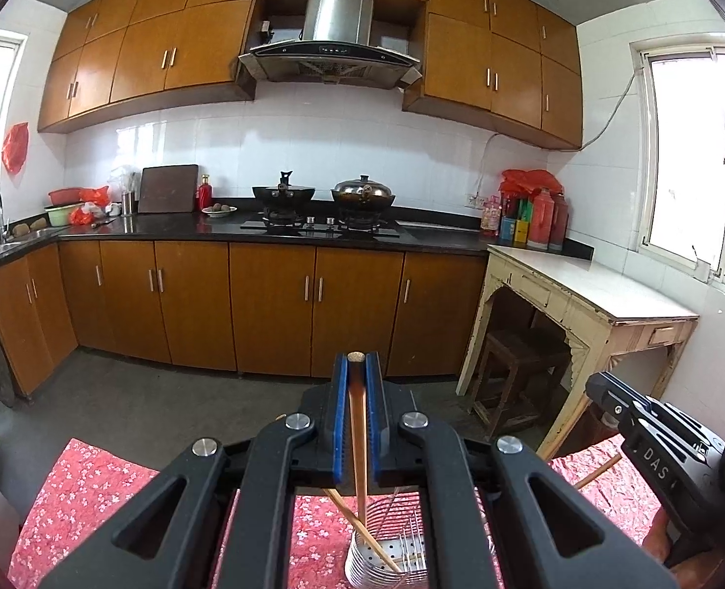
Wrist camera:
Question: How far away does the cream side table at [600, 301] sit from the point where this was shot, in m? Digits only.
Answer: 0.643

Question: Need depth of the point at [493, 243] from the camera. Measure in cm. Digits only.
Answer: 153.1

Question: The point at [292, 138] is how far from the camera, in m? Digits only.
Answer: 1.518

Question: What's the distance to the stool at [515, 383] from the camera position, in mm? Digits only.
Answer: 1042

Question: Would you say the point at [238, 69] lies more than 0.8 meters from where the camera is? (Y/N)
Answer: Y

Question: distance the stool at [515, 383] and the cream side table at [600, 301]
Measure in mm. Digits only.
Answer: 518

